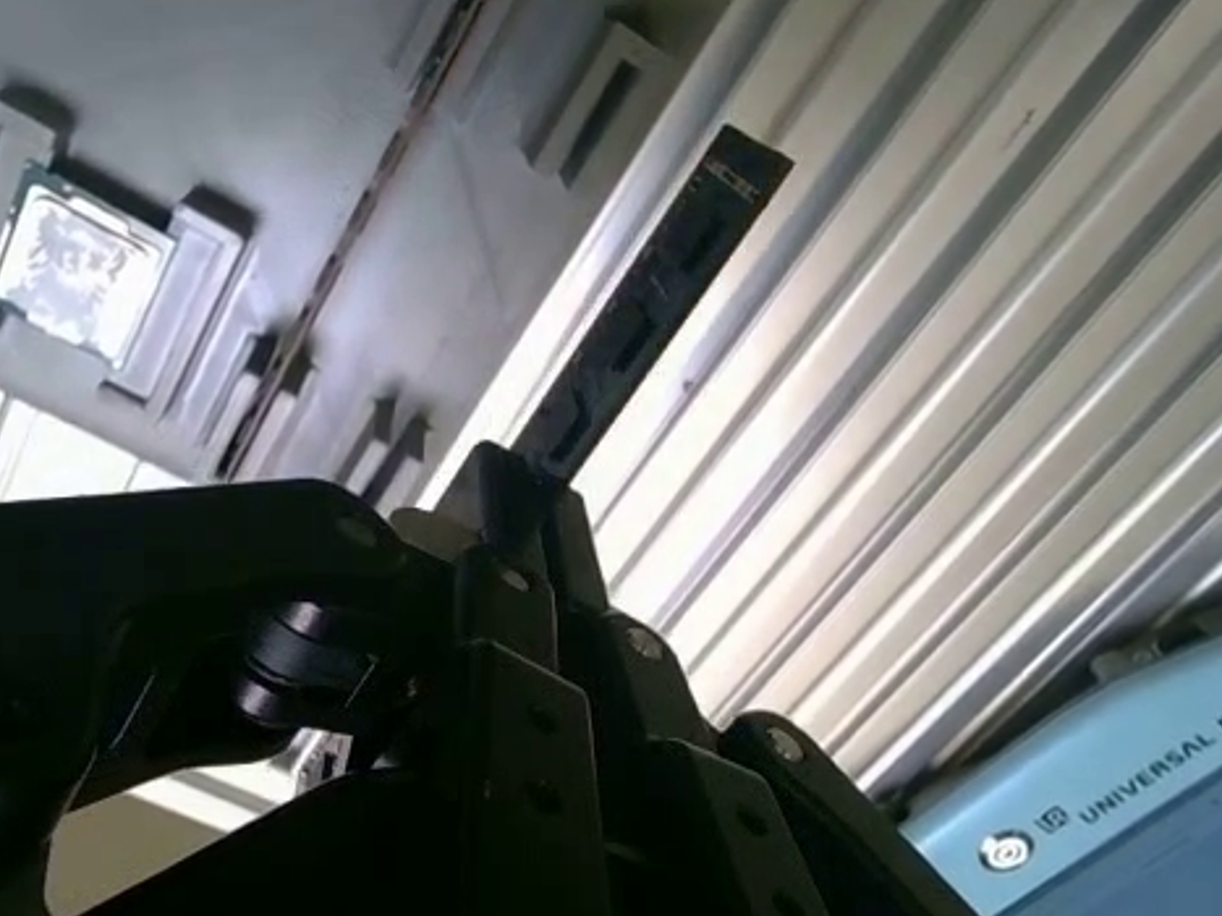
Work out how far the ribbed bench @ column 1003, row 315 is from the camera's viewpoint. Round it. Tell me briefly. Depth: 28 cm.
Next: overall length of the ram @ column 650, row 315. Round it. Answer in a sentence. It's 5 cm long.
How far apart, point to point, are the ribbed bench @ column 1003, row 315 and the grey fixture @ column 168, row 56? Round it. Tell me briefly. Roughly 22 cm in a straight line.
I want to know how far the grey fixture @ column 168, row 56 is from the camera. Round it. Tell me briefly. Close to 24 cm.
